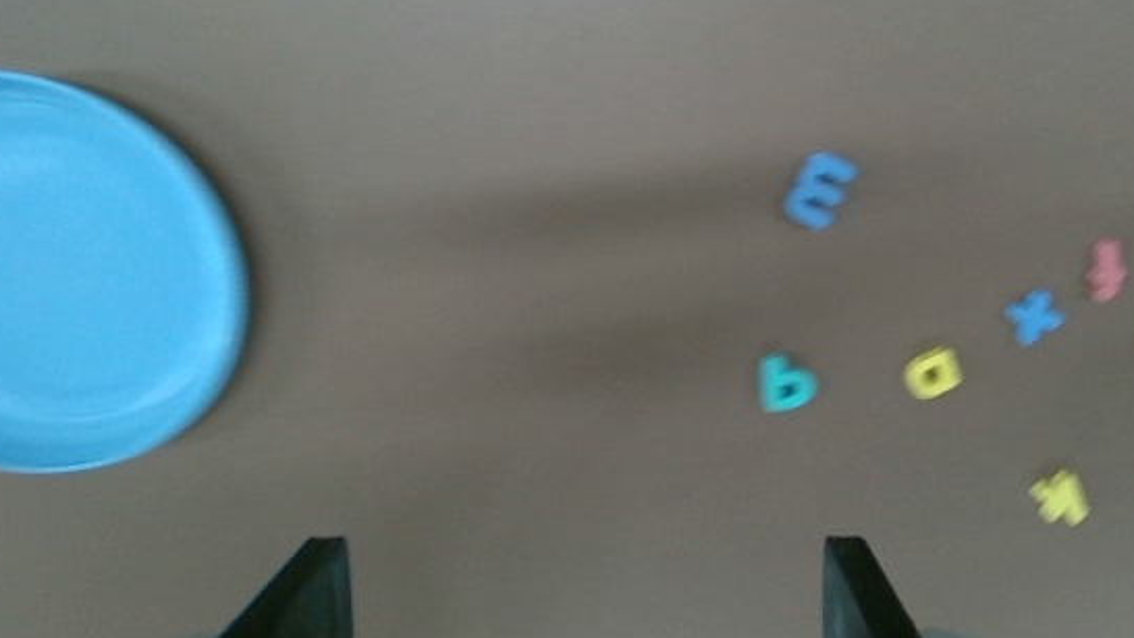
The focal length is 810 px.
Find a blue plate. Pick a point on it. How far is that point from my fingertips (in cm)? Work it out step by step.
Where the fingertips would meet: pixel (589, 554), depth: about 16.4 cm
Blue plate: pixel (104, 250), depth: about 39.4 cm
Ahead = object depth - fingertip depth = 39.4 - 16.4 = 23.0 cm
Right of the fingertips: about -25.4 cm
Down from the fingertips: about -6.2 cm
Distance = sqrt(ahead^2 + right^2 + down^2) = sqrt(23.0^2 + (-25.4)^2 + (-6.2)^2) = 34.8 cm
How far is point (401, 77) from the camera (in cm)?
39.3
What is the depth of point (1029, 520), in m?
0.49
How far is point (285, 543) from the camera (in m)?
0.45
